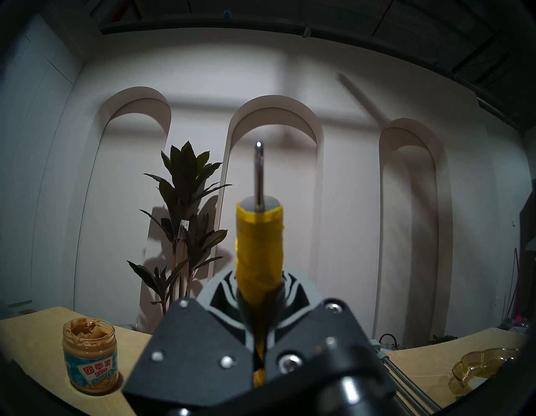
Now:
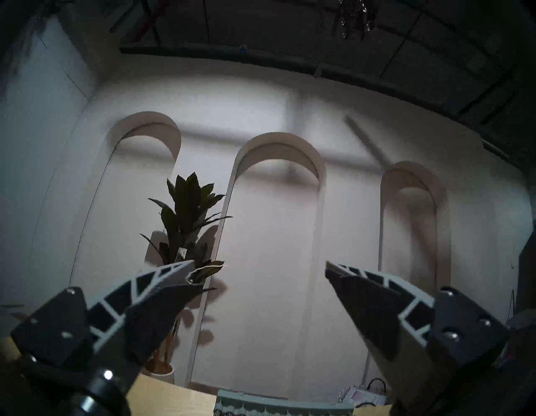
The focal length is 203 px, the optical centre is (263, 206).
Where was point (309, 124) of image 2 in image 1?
[302, 86]
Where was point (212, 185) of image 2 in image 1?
[208, 153]
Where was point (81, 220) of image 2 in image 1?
[80, 206]
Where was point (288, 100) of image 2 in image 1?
[278, 63]
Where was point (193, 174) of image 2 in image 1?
[188, 143]
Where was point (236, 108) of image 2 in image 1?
[224, 74]
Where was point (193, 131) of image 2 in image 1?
[182, 103]
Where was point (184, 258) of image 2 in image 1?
[187, 229]
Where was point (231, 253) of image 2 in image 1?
[233, 221]
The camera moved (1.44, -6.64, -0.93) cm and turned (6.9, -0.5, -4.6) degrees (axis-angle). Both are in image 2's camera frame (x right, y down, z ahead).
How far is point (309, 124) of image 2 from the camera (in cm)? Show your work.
Same point in image 1: (302, 86)
Lens distortion: small
Corrected for the turn = (302, 86) rotated by (-6.9, 0.5, 4.6) degrees = (309, 120)
Parallax in y = 120 − 124 = -4 px, too small to triangulate
Depth by eye ≈ 185.9 cm
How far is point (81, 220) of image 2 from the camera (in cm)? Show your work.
Same point in image 1: (80, 206)
Lens distortion: too large to triangulate
Depth by eye ≈ 162.9 cm
